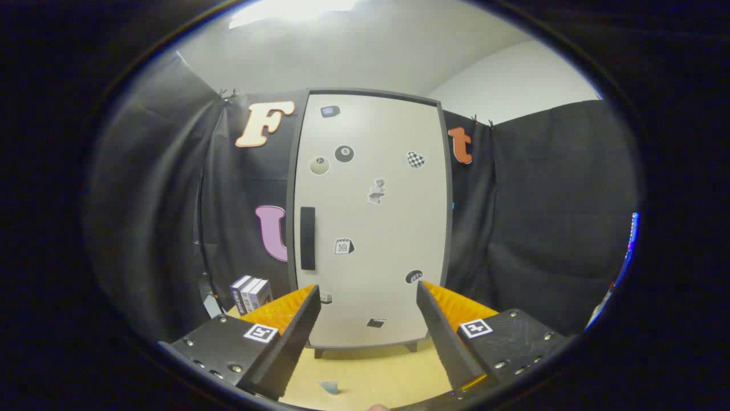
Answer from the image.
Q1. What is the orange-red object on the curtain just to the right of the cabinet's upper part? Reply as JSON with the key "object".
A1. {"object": "decorative letter t"}

Q2. The black vertical handle at (307, 237) and the spot at (490, 242): distance? Reply in plain English.
A2. I get 48.4 inches.

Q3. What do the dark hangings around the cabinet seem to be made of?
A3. Black fabric

Q4. From this vantage point, how far off is the spot at (490, 242)? Reply in plain English.
A4. Maybe 43.1 inches.

Q5. Depth estimate for the spot at (407, 97), please. Reply in plain English.
A5. Maybe 16.8 inches.

Q6. I want to know how far the spot at (407, 229) is from the tall white cabinet at (370, 217). Reply in plain English.
A6. That's roughly 3.6 inches.

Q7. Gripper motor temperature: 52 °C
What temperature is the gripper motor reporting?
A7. The gripper motor is reporting 52 °C.

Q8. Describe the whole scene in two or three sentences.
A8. A wide fisheye view shows a pale cabinet with a dark frame, its front dotted with stickers, standing on a light yellowish surface. Black curtains hang around it, with large decorative letters on them, and a bright light shines overhead. Two dark gripper fingers with orange parts and square black-and-white markers reach in from the bottom.

